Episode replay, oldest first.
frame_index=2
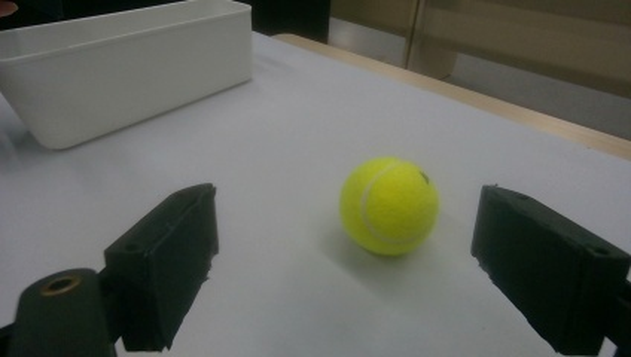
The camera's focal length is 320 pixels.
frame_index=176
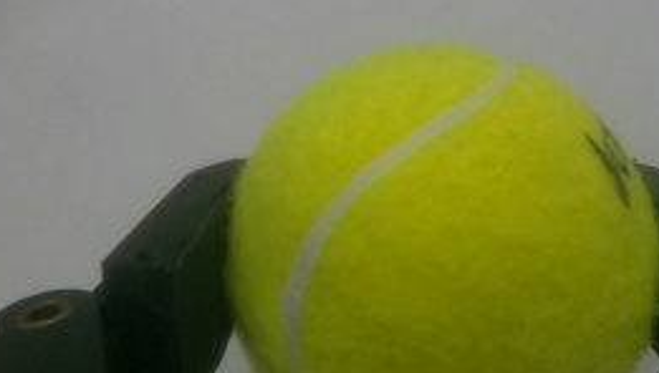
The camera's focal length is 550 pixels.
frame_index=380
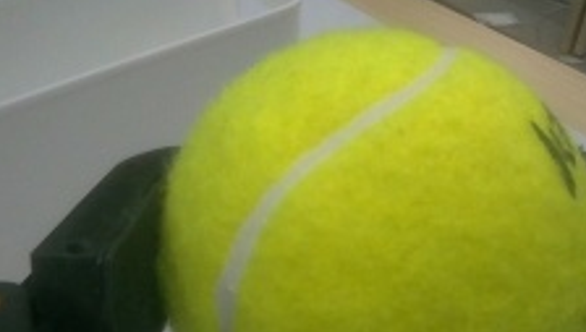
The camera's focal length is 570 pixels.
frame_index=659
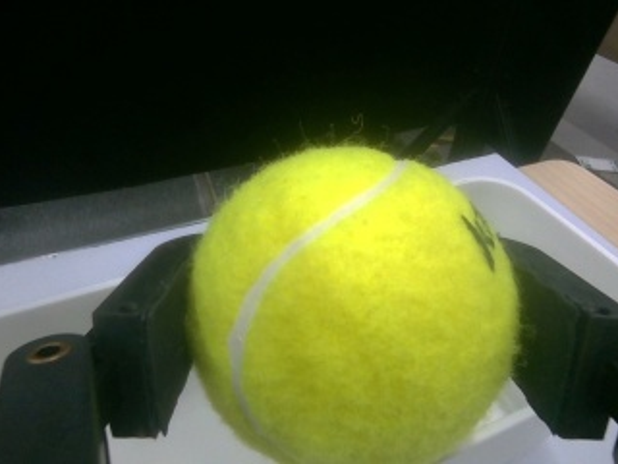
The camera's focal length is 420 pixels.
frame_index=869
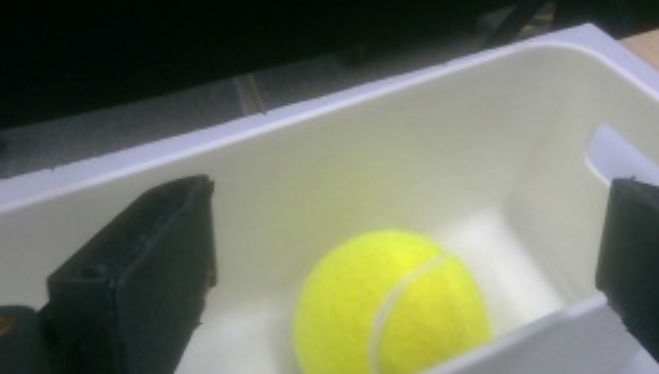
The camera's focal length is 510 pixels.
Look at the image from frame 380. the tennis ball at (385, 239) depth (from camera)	6.7 centimeters
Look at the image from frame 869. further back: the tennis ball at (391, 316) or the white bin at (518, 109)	the white bin
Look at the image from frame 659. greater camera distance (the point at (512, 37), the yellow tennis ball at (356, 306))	the point at (512, 37)
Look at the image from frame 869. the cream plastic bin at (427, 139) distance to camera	19.6 centimeters
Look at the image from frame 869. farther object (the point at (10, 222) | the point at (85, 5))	the point at (85, 5)
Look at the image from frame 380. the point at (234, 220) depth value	7.1 centimeters
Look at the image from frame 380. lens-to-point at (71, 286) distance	6.8 centimeters
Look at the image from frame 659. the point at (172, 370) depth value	7.6 centimeters
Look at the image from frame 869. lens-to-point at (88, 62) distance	114.2 centimeters
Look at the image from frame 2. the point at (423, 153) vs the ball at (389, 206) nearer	the ball at (389, 206)
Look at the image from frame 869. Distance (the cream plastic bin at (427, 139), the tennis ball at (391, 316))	7.2 centimeters
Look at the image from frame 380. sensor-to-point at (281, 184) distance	6.9 centimeters
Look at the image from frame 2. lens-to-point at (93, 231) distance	24.8 centimeters
